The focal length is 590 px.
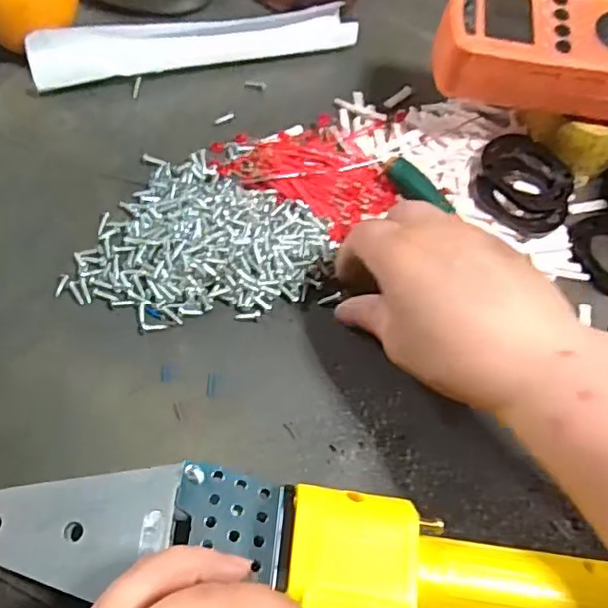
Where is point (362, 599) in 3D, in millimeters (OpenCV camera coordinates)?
(21, 108, 204)

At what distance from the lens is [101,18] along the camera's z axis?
45.1cm

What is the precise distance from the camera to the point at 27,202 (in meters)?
0.341

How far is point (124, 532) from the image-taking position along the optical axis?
0.228 meters

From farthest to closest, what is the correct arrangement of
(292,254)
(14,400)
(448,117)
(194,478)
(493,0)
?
(448,117) > (493,0) > (292,254) > (14,400) > (194,478)

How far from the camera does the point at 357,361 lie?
0.325m

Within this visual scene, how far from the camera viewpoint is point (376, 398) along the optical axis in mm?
313

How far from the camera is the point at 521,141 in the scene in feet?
1.355

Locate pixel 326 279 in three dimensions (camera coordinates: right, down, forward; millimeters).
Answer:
(11, -11, 345)

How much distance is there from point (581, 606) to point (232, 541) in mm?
135

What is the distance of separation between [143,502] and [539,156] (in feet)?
1.070

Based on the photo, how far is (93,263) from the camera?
0.324 metres

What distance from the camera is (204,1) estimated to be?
0.470 meters

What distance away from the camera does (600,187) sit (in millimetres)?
426

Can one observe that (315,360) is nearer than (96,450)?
No

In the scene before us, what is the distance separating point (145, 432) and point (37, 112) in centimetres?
23.7

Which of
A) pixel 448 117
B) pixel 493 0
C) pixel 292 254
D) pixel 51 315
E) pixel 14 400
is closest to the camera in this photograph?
pixel 14 400

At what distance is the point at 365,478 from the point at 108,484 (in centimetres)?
12.6

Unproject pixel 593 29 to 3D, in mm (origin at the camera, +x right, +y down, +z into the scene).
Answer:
(156, -147, 387)

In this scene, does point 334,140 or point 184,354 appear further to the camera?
point 334,140

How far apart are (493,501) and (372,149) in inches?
9.21

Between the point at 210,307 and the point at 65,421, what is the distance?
0.328 ft

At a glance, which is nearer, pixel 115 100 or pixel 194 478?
pixel 194 478
